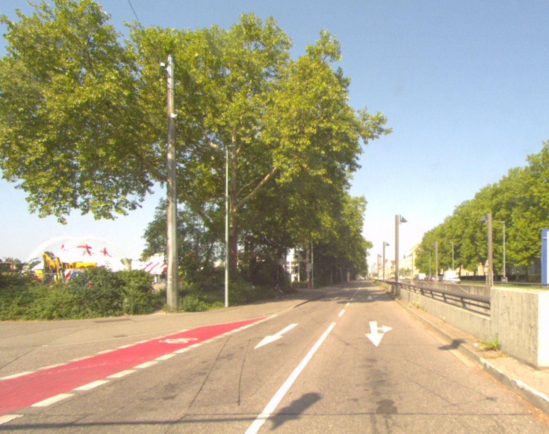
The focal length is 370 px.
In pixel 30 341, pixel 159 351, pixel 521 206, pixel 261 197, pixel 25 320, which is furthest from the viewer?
pixel 521 206

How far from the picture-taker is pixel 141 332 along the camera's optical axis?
1334cm

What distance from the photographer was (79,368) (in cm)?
805

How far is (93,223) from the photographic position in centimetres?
1792

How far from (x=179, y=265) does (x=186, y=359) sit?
13.0 m

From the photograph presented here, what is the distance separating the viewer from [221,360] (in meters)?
7.91

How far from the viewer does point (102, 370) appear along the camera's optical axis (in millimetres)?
7700

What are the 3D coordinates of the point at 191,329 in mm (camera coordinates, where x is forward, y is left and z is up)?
(13479, 2849, -4025)

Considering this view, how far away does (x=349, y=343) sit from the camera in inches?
355

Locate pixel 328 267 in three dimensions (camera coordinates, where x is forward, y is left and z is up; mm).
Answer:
(74482, -11264, -10192)

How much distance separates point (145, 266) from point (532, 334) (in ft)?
65.4

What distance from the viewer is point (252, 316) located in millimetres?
17229

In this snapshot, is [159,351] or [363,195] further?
[363,195]

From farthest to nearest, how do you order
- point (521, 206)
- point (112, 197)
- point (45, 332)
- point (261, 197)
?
point (521, 206) → point (261, 197) → point (112, 197) → point (45, 332)

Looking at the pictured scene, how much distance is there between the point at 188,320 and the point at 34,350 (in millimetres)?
5582

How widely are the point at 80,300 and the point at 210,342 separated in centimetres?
817

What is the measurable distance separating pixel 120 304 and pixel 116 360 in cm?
863

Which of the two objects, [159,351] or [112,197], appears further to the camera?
[112,197]

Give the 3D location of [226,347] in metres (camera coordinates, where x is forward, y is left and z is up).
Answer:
(9.58, 1.20, -3.38)

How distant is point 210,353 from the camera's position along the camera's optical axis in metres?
8.95

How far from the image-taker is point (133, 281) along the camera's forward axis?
17.7m

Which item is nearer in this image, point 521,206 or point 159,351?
point 159,351

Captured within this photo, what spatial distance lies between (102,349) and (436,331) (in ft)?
29.0
